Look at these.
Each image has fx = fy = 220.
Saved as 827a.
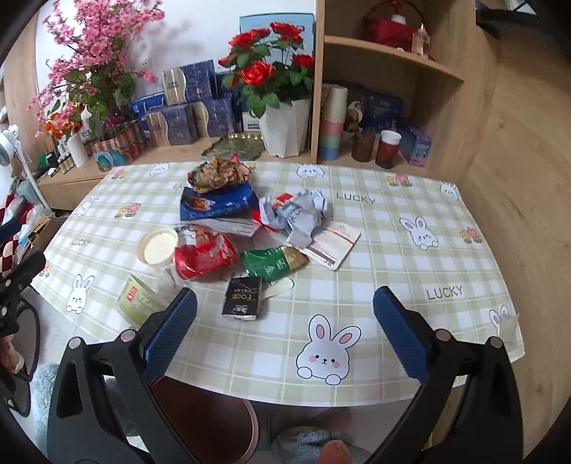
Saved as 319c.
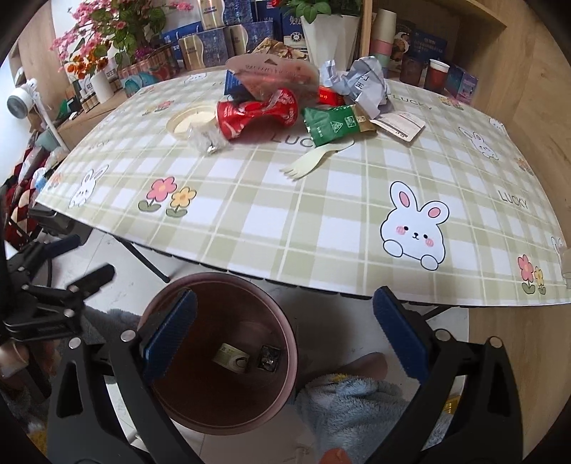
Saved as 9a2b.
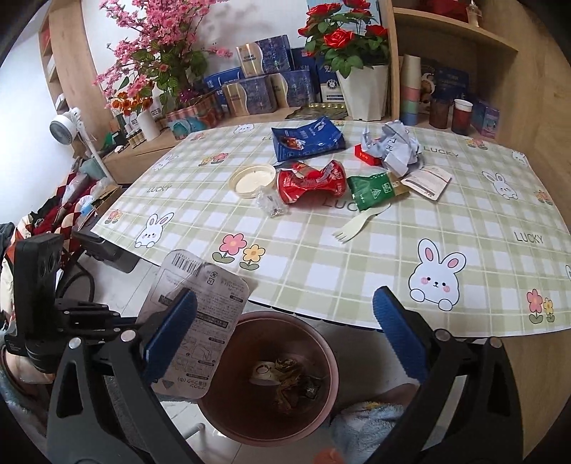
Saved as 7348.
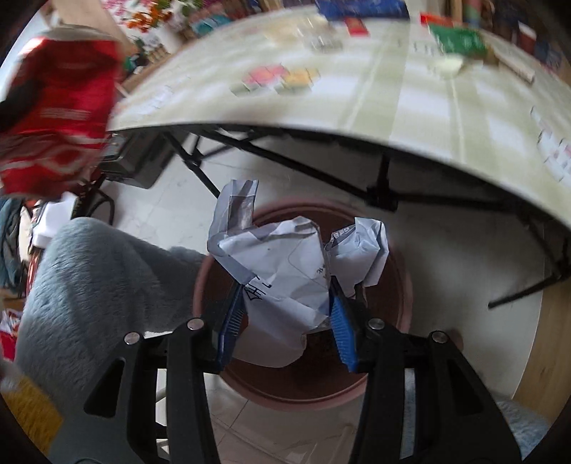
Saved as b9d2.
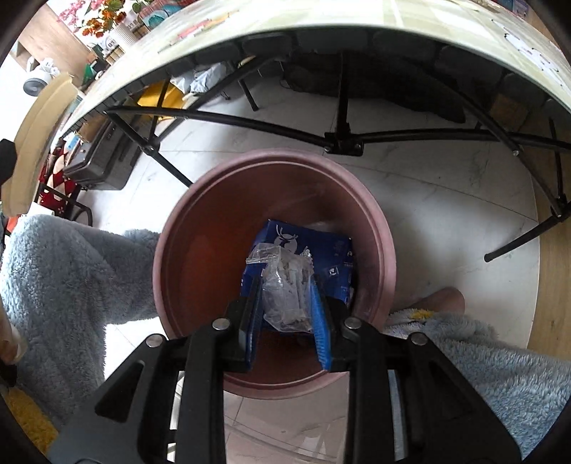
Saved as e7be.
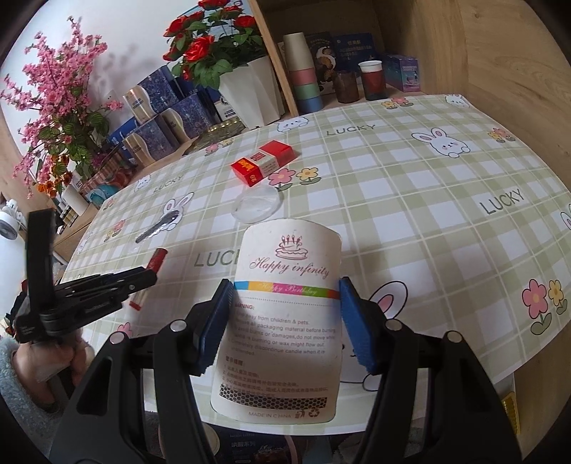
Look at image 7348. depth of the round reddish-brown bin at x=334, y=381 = 21 centimeters
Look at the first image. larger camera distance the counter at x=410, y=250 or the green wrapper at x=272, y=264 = the counter
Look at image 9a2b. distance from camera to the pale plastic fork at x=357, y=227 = 28 centimeters
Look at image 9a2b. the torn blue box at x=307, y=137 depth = 48 centimeters
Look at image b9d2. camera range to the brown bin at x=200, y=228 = 28 centimeters
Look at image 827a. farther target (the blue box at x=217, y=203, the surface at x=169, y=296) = the blue box at x=217, y=203
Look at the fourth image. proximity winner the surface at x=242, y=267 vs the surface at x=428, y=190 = the surface at x=242, y=267
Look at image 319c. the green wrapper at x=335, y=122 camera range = 24 centimeters
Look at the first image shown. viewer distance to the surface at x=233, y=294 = 29 centimeters
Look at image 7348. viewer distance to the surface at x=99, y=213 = 108 centimeters
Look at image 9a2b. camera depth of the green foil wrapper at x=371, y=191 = 30 centimeters
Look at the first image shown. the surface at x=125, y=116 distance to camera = 76 centimeters
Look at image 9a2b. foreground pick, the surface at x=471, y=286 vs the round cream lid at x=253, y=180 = the surface at x=471, y=286
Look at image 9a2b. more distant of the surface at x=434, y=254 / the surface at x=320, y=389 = the surface at x=320, y=389
